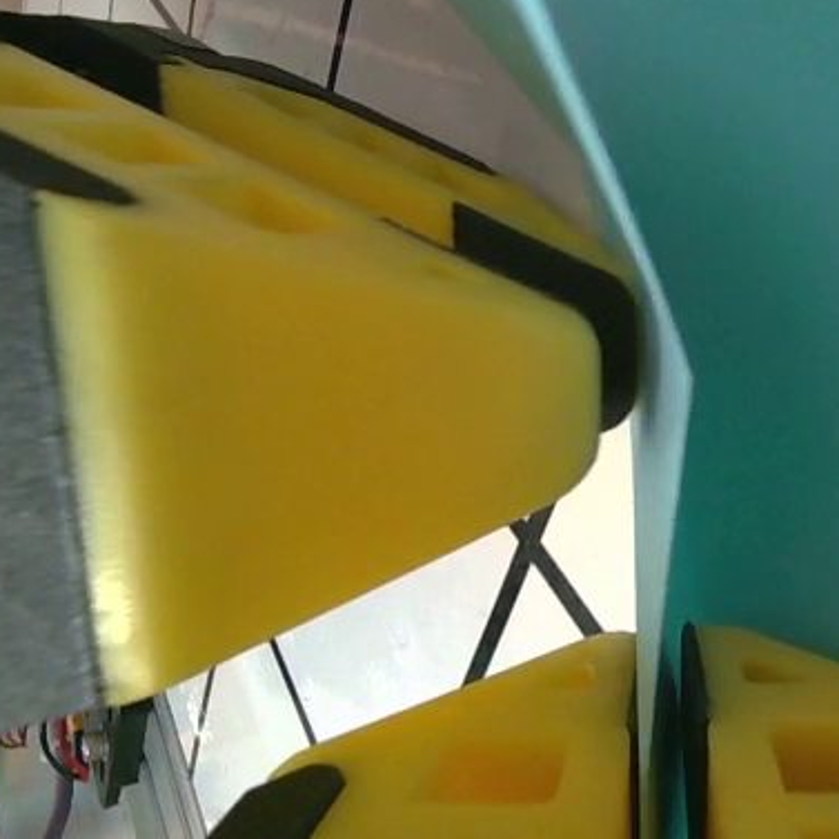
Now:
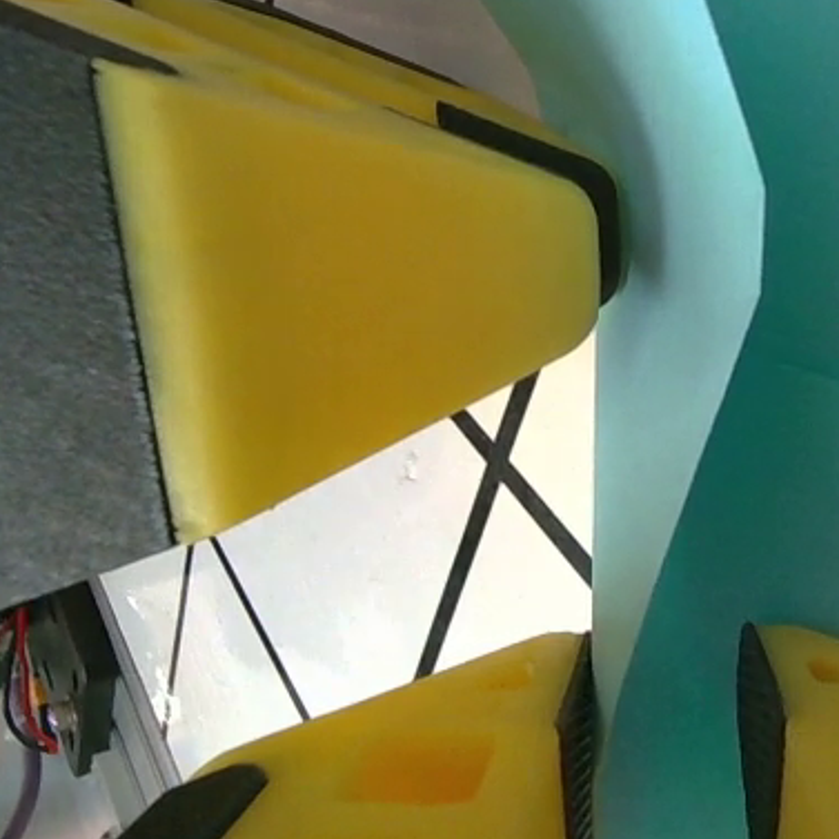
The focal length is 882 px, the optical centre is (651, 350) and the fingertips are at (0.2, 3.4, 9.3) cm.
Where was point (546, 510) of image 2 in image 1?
[573, 594]
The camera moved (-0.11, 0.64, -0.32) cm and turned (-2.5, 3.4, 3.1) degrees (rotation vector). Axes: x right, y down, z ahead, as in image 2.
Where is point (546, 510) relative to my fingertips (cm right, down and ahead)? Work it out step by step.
In image 1: (573, 594)
Lens distortion: small
Corrected for the turn = (573, 594) rotated by (2.5, -3.4, -3.1) degrees = (533, 560)
Disparity in y = 560 - 510 = 50 px
Pixels from centre = 560 - 350 = 210 px
Depth = (focal length · move down - pixels from centre · move ahead) / disparity = (882 · 0.64 - 210 · (-0.32)) / 50 = (564.48 - (-67.2)) / 50 = 631.68 / 50 = 12.6 cm
Right of the camera = (x - centre x) · depth / focal length = (546 - 651) · 12.6 / 882 = -1.5 cm
Down from the camera = (y - centre y) · depth / focal length = (510 - 350) · 12.6 / 882 = 2.3 cm
From the fingertips = (right, down, depth) - fingertips = (-1.5, 2.3, 12.6) - (0.2, 3.4, 9.3) = (-1.7, -1.1, 3.3) cm
Would the fingertips close on that exact spot? no
